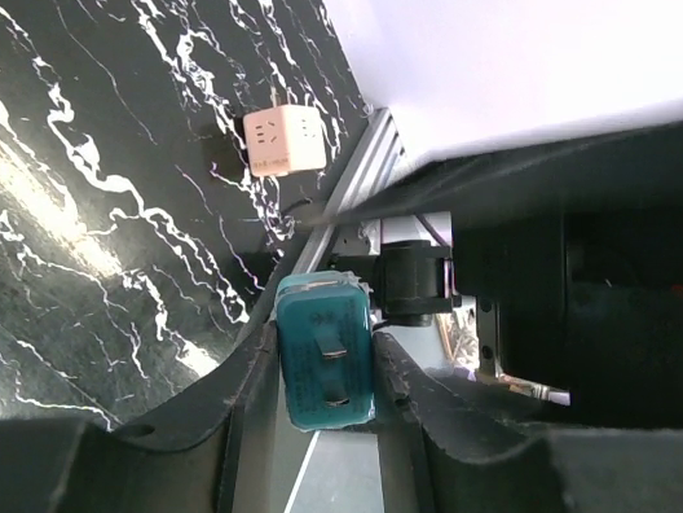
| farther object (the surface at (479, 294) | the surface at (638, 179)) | the surface at (479, 294) |
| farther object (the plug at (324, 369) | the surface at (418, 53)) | the surface at (418, 53) |
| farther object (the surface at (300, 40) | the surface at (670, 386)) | the surface at (300, 40) |
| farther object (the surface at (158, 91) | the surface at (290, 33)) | the surface at (290, 33) |
